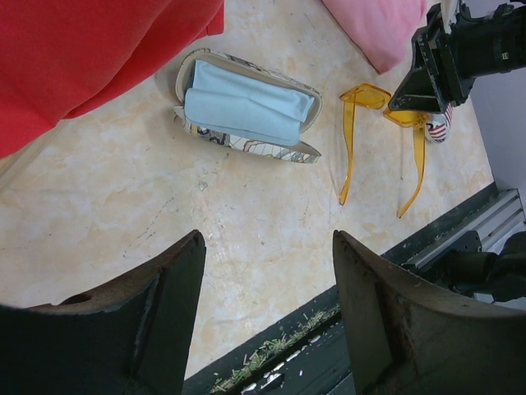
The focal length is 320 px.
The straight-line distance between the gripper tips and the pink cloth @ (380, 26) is seventeen inches.
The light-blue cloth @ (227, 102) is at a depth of thirteen inches.
